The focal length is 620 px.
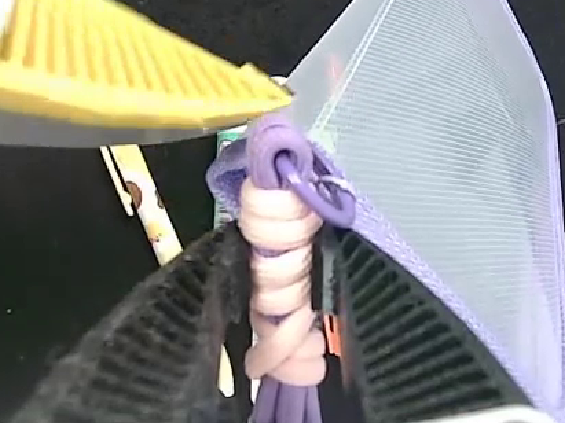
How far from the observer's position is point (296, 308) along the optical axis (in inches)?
5.13

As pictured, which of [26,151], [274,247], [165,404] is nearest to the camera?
[165,404]

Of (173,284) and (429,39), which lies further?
(429,39)

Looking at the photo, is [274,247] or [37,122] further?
[274,247]

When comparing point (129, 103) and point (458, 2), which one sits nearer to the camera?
point (129, 103)

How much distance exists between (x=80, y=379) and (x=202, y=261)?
33 millimetres

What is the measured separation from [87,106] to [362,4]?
216 millimetres

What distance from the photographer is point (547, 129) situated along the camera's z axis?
1.033ft

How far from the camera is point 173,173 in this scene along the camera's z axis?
274 millimetres

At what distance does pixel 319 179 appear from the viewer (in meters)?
0.126

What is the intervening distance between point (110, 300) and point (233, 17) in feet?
0.441

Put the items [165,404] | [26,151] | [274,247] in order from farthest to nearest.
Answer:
[26,151] > [274,247] > [165,404]

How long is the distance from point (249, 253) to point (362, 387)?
4.5 cm

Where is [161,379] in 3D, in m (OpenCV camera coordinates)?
(-0.017, 0.023, 0.091)

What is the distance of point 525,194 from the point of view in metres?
0.300

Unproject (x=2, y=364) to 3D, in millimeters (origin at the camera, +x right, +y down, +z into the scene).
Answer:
(-109, 59, 259)

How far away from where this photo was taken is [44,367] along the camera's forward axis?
26.3 cm

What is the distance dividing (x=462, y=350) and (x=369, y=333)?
0.59 inches

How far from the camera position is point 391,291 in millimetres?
107

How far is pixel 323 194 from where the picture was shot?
12.5 cm

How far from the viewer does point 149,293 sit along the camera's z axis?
0.107m

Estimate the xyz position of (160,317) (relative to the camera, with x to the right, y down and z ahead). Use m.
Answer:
(-0.019, 0.017, 0.102)

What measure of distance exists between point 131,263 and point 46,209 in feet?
0.132
